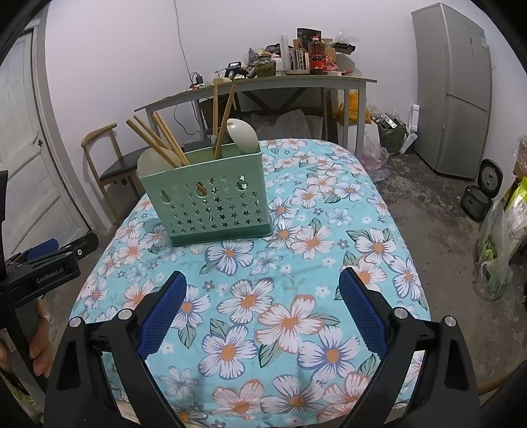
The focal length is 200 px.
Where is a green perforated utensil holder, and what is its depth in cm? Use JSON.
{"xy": [233, 210], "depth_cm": 29.8}
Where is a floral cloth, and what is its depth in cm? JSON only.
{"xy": [262, 345], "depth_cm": 19.1}
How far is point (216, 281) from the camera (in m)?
0.27
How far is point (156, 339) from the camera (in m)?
0.07
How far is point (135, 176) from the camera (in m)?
1.01
